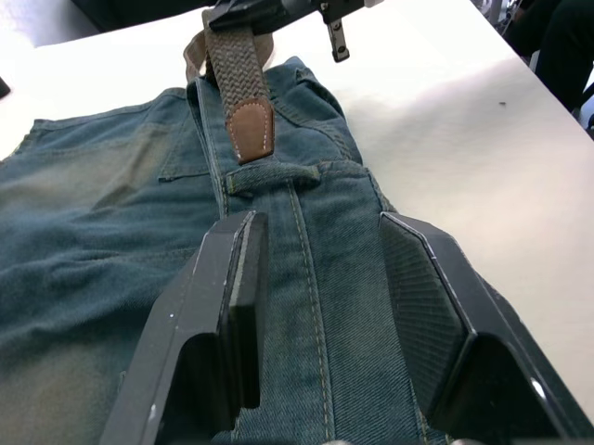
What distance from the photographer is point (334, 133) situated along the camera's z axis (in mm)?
278

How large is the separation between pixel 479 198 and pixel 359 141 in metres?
0.111

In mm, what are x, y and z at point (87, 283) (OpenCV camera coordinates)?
(-135, 41, 238)

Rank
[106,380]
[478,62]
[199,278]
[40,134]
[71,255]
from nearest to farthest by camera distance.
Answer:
[199,278]
[106,380]
[71,255]
[478,62]
[40,134]

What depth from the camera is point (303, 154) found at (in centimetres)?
26.7

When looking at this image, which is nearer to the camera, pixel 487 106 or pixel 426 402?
pixel 426 402

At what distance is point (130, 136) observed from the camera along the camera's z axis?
386 millimetres

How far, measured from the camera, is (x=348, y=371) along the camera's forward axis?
17.1 centimetres

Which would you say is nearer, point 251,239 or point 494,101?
point 251,239

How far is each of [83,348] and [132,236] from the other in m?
0.082

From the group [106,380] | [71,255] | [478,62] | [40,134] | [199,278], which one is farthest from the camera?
[40,134]

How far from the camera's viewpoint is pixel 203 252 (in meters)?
0.071

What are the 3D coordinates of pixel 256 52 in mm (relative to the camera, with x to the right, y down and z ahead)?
(-24, -112, 242)

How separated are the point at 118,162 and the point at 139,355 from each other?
0.343m

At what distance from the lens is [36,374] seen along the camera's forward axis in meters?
0.210

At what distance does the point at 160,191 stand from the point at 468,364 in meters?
0.280

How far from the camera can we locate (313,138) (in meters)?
0.275

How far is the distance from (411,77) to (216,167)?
8.94 inches

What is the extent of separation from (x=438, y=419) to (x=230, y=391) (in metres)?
0.040

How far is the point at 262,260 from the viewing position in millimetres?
75

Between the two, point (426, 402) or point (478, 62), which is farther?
point (478, 62)

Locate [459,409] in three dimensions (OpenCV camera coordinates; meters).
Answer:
(0.030, 0.034, 0.064)

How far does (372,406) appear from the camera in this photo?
159 mm
